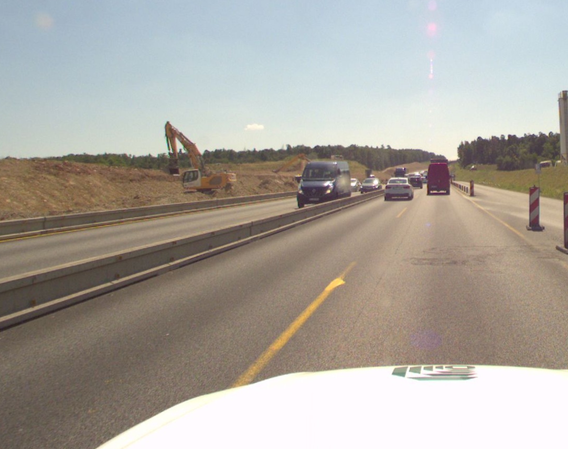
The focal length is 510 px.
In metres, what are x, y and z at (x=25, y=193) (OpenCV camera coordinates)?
(-22.32, -3.15, 55.00)

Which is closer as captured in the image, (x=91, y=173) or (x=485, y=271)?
(x=485, y=271)

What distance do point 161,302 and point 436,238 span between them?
7.34 metres

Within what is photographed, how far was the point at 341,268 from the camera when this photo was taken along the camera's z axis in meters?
8.75

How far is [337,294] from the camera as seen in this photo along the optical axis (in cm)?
690

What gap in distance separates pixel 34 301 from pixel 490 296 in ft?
17.3

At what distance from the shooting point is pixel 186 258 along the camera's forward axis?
10.1 metres

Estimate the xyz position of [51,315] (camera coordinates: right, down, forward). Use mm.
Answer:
(-2481, 984, 6914)

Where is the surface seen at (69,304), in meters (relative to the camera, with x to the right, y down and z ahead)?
(-2.45, 0.93, 7.35)

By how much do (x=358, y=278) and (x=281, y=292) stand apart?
142cm

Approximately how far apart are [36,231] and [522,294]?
49.5 feet

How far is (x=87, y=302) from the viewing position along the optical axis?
753cm

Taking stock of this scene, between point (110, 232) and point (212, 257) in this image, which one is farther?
point (110, 232)

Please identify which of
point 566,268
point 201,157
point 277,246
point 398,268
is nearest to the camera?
point 566,268

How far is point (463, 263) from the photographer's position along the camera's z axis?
8473 mm

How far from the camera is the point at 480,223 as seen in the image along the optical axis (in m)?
15.5

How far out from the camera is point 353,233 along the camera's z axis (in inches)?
549

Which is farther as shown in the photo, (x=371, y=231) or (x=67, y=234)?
(x=67, y=234)

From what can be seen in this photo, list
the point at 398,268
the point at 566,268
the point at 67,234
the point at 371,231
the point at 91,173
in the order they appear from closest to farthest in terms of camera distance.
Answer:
the point at 566,268, the point at 398,268, the point at 371,231, the point at 67,234, the point at 91,173

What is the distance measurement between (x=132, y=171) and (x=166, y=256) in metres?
69.8

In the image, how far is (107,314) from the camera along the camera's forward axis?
6.72 metres

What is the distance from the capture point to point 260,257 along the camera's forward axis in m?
10.7

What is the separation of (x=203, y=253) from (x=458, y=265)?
16.2ft
